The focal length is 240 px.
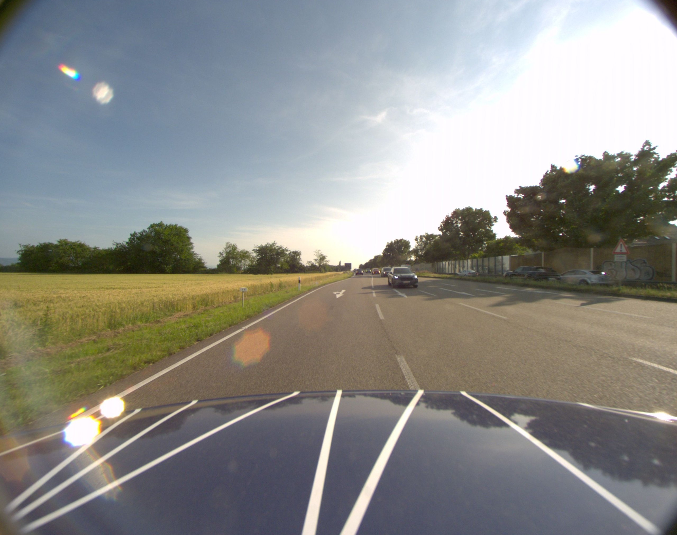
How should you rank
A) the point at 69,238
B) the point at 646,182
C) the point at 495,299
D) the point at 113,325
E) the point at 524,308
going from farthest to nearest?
the point at 69,238 > the point at 646,182 > the point at 495,299 > the point at 524,308 > the point at 113,325

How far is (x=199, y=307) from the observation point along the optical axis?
32.4ft

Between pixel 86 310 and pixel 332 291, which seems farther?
pixel 332 291

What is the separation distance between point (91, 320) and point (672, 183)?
45.2 metres

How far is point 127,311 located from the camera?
279 inches

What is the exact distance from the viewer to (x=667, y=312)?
7.99m

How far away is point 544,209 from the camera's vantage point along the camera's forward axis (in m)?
27.7

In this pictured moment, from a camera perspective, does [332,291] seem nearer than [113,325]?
No

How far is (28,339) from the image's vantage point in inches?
183

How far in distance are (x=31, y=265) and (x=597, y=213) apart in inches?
5155

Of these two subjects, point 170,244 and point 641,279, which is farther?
point 170,244

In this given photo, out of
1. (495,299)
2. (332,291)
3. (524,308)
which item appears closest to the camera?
(524,308)

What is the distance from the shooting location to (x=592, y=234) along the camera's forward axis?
26207 mm

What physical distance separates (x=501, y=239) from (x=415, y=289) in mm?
39256

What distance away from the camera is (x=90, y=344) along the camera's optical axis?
5530mm

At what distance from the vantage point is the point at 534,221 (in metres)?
31.6

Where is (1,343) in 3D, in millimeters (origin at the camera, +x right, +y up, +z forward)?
(-5949, -1344, 4268)

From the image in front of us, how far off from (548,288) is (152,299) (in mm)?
21396

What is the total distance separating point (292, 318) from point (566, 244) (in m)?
36.2

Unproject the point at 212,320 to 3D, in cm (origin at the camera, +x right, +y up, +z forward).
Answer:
(-408, -172, 779)

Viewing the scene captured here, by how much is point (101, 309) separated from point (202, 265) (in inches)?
3117

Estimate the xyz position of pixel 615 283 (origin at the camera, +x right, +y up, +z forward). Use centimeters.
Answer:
(1952, -115, 1680)

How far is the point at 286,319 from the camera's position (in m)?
8.18
